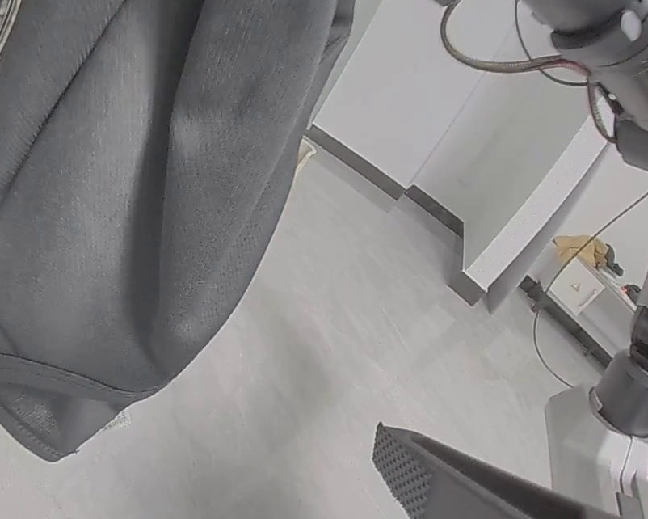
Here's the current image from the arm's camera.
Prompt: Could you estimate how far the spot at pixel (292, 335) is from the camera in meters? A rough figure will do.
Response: 1.0

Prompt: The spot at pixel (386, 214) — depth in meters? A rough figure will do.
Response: 2.3

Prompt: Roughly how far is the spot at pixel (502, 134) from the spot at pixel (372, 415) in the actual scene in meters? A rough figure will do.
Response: 2.1

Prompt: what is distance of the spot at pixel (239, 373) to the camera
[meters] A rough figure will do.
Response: 0.8

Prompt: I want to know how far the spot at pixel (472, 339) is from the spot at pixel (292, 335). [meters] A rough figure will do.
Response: 0.9

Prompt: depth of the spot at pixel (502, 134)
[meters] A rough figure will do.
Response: 2.5

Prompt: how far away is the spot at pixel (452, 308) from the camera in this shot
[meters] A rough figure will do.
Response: 1.8

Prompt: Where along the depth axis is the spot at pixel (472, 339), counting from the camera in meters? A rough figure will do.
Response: 1.7

